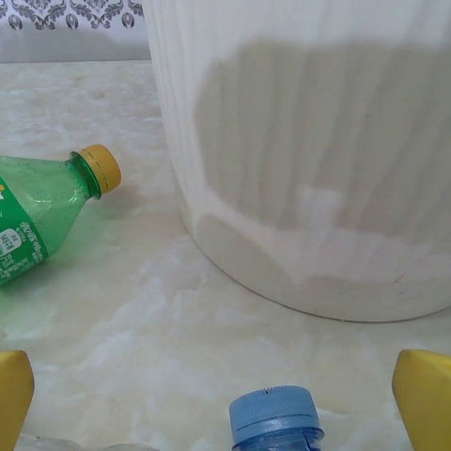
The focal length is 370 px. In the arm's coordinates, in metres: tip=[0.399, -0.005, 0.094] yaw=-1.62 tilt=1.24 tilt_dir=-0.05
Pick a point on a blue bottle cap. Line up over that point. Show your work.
Blue bottle cap: pixel (273, 418)
Going straight down, the gripper lands: below the image
Error right in the image ~ 0.019 m
Error up in the image ~ 0.002 m
Image right, in the arm's axes = (cos(yaw), sin(yaw)) = (cos(-1.62), sin(-1.62)) = (-0.049, -0.999)
Image up, in the arm's axes = (-sin(yaw), cos(yaw)) = (0.999, -0.049)
Move = error right * image right + error up * image up = 0.019 * (-0.049, -0.999) + 0.002 * (0.999, -0.049) = (0.001, -0.019) m
Target = tip + move = (0.399, -0.005) + (0.001, -0.019) = (0.400, -0.024) m
Length of the move = sqrt(0.001**2 + (-0.019)**2) = 0.019 m
Lined up to begin with (within 0.02 m)? 0.019 < 0.02, so yes
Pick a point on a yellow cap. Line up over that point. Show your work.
Yellow cap: pixel (103, 168)
Going straight down, the gripper lands: below the image
Error right in the image ~ -0.065 m
Error up in the image ~ 0.140 m
Image right, in the arm's axes = (cos(yaw), sin(yaw)) = (cos(-1.62), sin(-1.62)) = (-0.049, -0.999)
Image up, in the arm's axes = (-sin(yaw), cos(yaw)) = (0.999, -0.049)
Move = error right * image right + error up * image up = -0.065 * (-0.049, -0.999) + 0.140 * (0.999, -0.049) = (0.143, 0.058) m
Target = tip + move = (0.399, -0.005) + (0.143, 0.058) = (0.542, 0.053) m
Length of the move = sqrt(0.143**2 + 0.058**2) = 0.154 m
Lined up to begin with (within 0.02 m)? 0.154 >= 0.02, so no
